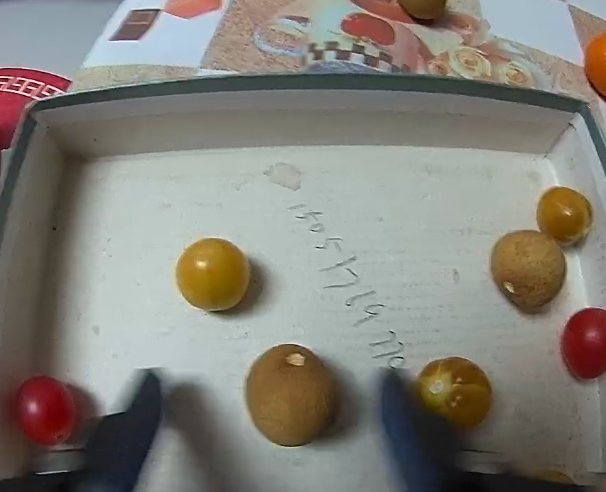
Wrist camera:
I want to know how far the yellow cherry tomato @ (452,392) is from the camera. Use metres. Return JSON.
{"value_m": 0.110}
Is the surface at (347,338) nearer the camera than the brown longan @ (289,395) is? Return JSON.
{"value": false}
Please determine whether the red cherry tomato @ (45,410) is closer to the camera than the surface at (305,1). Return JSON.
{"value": true}
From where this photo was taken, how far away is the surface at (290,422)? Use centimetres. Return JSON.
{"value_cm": 10.6}
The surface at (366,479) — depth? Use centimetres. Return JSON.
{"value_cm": 11.8}
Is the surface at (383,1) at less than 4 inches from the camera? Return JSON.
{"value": false}
